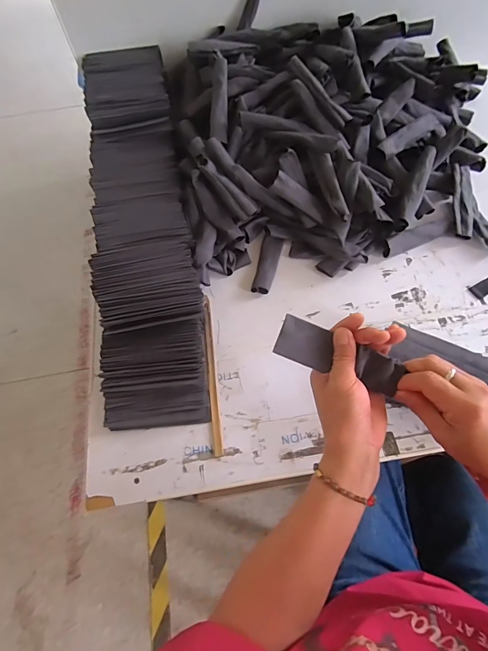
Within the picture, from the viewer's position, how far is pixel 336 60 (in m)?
0.66

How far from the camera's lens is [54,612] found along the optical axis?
1101 millimetres

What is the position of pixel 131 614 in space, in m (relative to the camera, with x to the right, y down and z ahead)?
(-0.338, 0.869, 1.091)

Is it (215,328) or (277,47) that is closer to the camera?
(215,328)

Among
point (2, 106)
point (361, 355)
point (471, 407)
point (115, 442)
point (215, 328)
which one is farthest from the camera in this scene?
point (2, 106)

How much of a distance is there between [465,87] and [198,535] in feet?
4.49

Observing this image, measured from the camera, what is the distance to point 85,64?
752 millimetres

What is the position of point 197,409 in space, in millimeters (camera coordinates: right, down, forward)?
(-70, 125, 542)

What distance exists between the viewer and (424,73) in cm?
69.3

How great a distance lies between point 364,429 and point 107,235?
0.51 metres

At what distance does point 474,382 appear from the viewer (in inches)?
12.96

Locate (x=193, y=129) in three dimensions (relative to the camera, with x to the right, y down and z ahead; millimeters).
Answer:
(-99, -380, 704)

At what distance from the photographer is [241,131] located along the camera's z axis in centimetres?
66.5

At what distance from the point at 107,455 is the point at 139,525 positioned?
79.7cm

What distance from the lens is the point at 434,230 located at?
26.49 inches

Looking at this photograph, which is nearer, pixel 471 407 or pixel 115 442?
pixel 471 407

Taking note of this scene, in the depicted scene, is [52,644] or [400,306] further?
[52,644]

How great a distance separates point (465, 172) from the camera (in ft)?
2.28

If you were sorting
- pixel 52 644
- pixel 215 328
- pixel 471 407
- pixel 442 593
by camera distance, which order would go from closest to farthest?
1. pixel 471 407
2. pixel 442 593
3. pixel 215 328
4. pixel 52 644

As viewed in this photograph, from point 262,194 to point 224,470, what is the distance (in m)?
0.46

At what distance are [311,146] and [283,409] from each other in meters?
0.46

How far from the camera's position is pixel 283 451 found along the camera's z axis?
1.725ft

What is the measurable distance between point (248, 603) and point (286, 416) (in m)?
0.26
